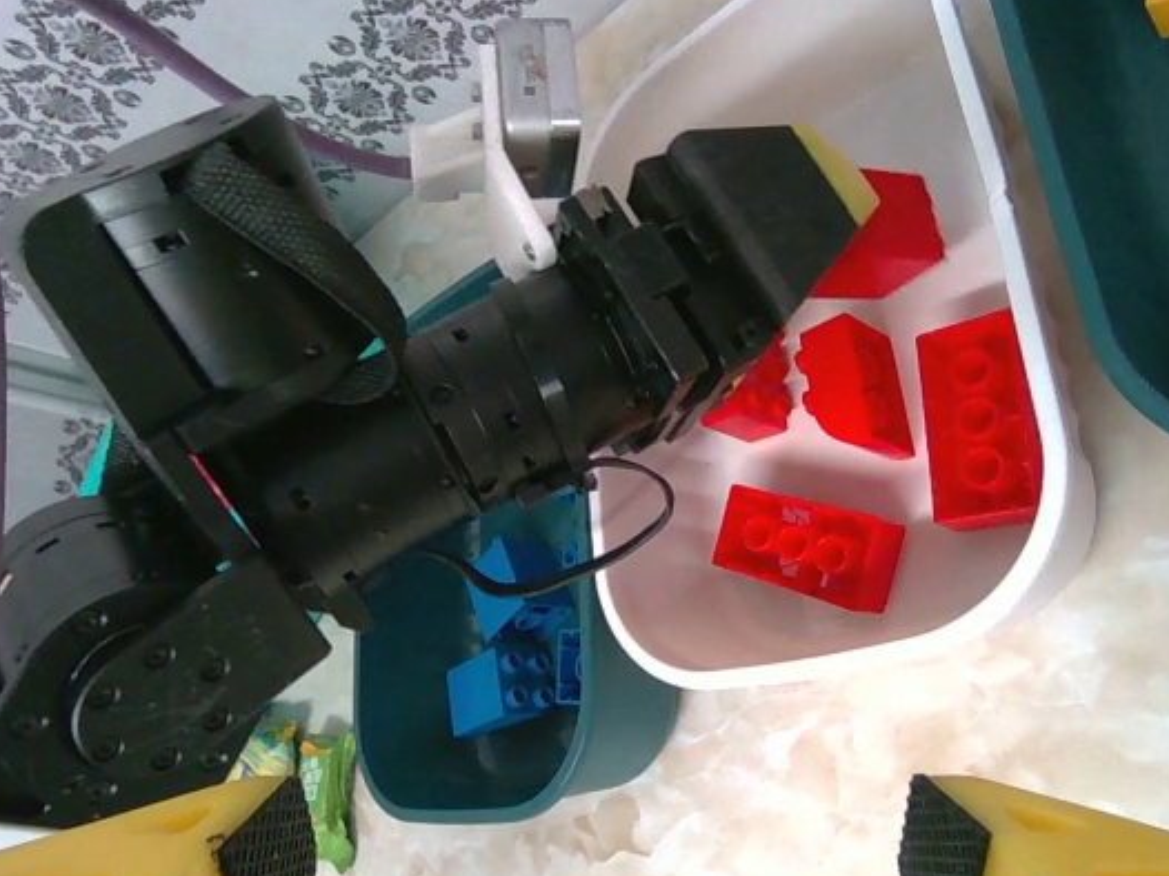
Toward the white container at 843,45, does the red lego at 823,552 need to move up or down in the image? up
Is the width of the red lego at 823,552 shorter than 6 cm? yes
